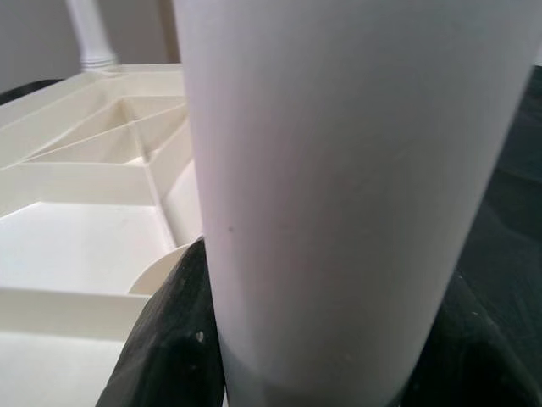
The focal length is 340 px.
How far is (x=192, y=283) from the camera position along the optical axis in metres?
0.063

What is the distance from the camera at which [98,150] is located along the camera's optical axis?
12.77 inches

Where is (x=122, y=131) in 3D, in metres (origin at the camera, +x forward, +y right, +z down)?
(0.350, -0.152, -0.071)

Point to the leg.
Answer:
(339, 195)

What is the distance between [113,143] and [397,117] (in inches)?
13.34

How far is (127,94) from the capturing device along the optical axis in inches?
18.77

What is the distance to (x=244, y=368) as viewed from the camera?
0.060m

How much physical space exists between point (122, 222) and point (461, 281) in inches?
9.25

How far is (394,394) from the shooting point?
5.9 cm

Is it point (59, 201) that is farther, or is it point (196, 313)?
point (59, 201)

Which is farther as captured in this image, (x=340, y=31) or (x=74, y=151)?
(x=74, y=151)

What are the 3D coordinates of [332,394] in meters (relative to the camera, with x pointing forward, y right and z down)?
(0.057, 0.010, 0.032)

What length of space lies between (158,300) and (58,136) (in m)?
0.366

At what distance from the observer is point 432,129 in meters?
0.049

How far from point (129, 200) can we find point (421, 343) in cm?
25.1

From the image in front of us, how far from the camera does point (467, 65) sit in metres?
0.045

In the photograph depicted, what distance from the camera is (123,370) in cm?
5.6
